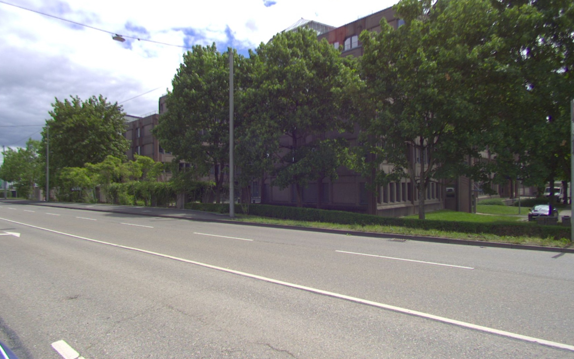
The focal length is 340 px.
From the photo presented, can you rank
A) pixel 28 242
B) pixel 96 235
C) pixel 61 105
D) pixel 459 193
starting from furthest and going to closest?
pixel 61 105 → pixel 459 193 → pixel 96 235 → pixel 28 242

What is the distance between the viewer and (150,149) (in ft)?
178

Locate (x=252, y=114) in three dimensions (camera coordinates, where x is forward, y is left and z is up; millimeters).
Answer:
(20823, 2104, 3858)

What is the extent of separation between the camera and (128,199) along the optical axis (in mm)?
32335

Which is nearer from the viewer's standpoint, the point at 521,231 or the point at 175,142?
the point at 521,231

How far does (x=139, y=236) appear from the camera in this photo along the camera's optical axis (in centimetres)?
1138

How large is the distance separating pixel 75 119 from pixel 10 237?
125ft

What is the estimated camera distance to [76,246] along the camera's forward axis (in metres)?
9.13

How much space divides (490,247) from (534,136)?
7.54m

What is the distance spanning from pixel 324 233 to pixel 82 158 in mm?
42431

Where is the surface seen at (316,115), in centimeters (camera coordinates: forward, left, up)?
(1951, -166, 354)

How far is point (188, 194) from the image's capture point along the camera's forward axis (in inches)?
1156

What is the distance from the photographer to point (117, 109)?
47.6m

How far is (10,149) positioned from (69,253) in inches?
2500

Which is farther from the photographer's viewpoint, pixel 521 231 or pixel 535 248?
pixel 521 231

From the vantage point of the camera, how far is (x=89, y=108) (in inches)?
1794

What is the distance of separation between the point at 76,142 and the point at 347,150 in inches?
1567

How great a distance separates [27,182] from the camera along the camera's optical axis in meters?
60.3

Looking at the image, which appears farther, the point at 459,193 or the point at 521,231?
the point at 459,193

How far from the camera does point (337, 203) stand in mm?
29880

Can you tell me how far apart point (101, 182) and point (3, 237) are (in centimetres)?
2659

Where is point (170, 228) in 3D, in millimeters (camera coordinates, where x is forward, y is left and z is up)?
(14018, 4847, -1978)

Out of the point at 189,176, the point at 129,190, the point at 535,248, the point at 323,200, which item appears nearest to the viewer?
the point at 535,248
